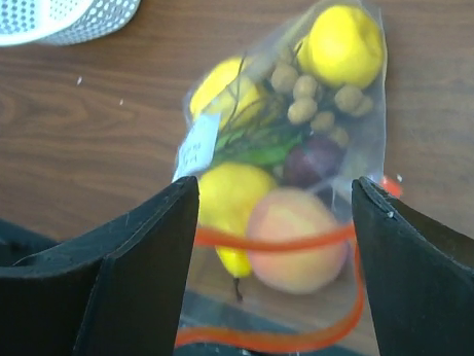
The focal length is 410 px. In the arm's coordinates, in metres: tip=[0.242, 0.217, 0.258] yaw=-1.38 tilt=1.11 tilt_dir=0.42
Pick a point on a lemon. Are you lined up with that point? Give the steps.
Lemon: pixel (344, 49)
Spot straight below the gripper: (389, 201)
Gap right in the picture ≈ -0.017 m
Gap up in the picture ≈ 0.121 m
Picture right, in the arm's axes = (cos(yaw), sin(yaw)) = (cos(-1.38), sin(-1.38)) = (0.190, -0.982)
Picture up, in the arm's axes = (-sin(yaw), cos(yaw)) = (0.982, 0.190)
Move = gap right * picture right + gap up * picture up = -0.017 * (0.190, -0.982) + 0.121 * (0.982, 0.190) = (0.116, 0.040) m
Target = tip + move = (0.242, 0.217) + (0.116, 0.040) = (0.358, 0.257) m
Length of the move = sqrt(0.116^2 + 0.040^2) = 0.123 m
Lined up (within 0.02 m)? 0.123 >= 0.02, so no
